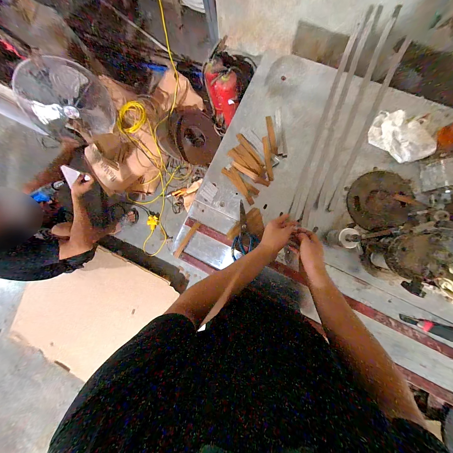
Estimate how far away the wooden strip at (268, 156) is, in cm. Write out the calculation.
Edges: (265, 136), (270, 181)
Actual size ≈ 15.5 cm
Apparent size = √((270 − 265)² + (181 − 136)²) = 45 px
Focal length ≈ 190 px
Depth = focal length × actual size ÷ apparent size = 190 × 15.5 ÷ 45 = 65.4 cm
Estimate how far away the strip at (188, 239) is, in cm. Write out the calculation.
Edges: (198, 222), (174, 257)
Actual size ≈ 15.0 cm
Apparent size = √((198 − 174)² + (257 − 222)²) = 42 px
Depth = focal length × actual size ÷ apparent size = 190 × 15.0 ÷ 42 = 67.9 cm
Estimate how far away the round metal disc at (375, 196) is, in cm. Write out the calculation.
Edges: (346, 196), (412, 196)
Actual size ≈ 21.0 cm
Apparent size = 412 − 346 = 66 px
Depth = focal length × actual size ÷ apparent size = 190 × 21.0 ÷ 66 = 60.5 cm
